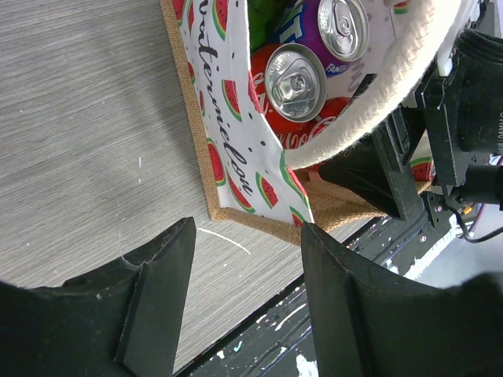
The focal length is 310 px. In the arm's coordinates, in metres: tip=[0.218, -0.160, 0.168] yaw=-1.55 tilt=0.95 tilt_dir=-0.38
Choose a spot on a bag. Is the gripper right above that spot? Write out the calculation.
Bag: at (252, 188)
Where the gripper would land: (167, 202)
Gap right in the picture ≈ 0.037 m
Gap up in the picture ≈ 0.015 m
Picture right, in the arm's axes = (cos(yaw), sin(yaw)) = (cos(-1.55), sin(-1.55)) = (0.021, -1.000)
Picture up, in the arm's axes = (-sin(yaw), cos(yaw)) = (1.000, 0.021)
Move = gap right × picture right + gap up × picture up = 0.037 × (0.021, -1.000) + 0.015 × (1.000, 0.021) = (0.016, -0.037) m
Target = tip + move = (0.218, -0.160) + (0.016, -0.037) = (0.234, -0.197) m
Distance to move = √(0.016² + (-0.037)²) = 0.040 m
Lined up (within 0.02 m)? 0.040 ≥ 0.02, so no
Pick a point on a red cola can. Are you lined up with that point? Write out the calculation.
Red cola can: at (288, 76)
Where the gripper would land: (167, 202)
Gap right in the picture ≈ 0.054 m
Gap up in the picture ≈ 0.092 m
Picture right, in the arm's axes = (cos(yaw), sin(yaw)) = (cos(-1.55), sin(-1.55)) = (0.021, -1.000)
Picture up, in the arm's axes = (-sin(yaw), cos(yaw)) = (1.000, 0.021)
Move = gap right × picture right + gap up × picture up = 0.054 × (0.021, -1.000) + 0.092 × (1.000, 0.021) = (0.093, -0.052) m
Target = tip + move = (0.218, -0.160) + (0.093, -0.052) = (0.311, -0.212) m
Distance to move = √(0.093² + (-0.052)²) = 0.107 m
Lined up (within 0.02 m)? 0.107 ≥ 0.02, so no
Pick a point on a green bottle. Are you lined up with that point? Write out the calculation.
Green bottle: at (271, 12)
Where the gripper would land: (167, 202)
Gap right in the picture ≈ 0.059 m
Gap up in the picture ≈ 0.152 m
Picture right, in the arm's axes = (cos(yaw), sin(yaw)) = (cos(-1.55), sin(-1.55)) = (0.021, -1.000)
Picture up, in the arm's axes = (-sin(yaw), cos(yaw)) = (1.000, 0.021)
Move = gap right × picture right + gap up × picture up = 0.059 × (0.021, -1.000) + 0.152 × (1.000, 0.021) = (0.153, -0.056) m
Target = tip + move = (0.218, -0.160) + (0.153, -0.056) = (0.371, -0.216) m
Distance to move = √(0.153² + (-0.056)²) = 0.163 m
Lined up (within 0.02 m)? 0.163 ≥ 0.02, so no
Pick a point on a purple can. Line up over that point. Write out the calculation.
Purple can: at (328, 27)
Where the gripper would land: (167, 202)
Gap right in the picture ≈ 0.089 m
Gap up in the picture ≈ 0.134 m
Picture right, in the arm's axes = (cos(yaw), sin(yaw)) = (cos(-1.55), sin(-1.55)) = (0.021, -1.000)
Picture up, in the arm's axes = (-sin(yaw), cos(yaw)) = (1.000, 0.021)
Move = gap right × picture right + gap up × picture up = 0.089 × (0.021, -1.000) + 0.134 × (1.000, 0.021) = (0.136, -0.086) m
Target = tip + move = (0.218, -0.160) + (0.136, -0.086) = (0.354, -0.246) m
Distance to move = √(0.136² + (-0.086)²) = 0.161 m
Lined up to begin with (within 0.02 m)? 0.161 ≥ 0.02, so no
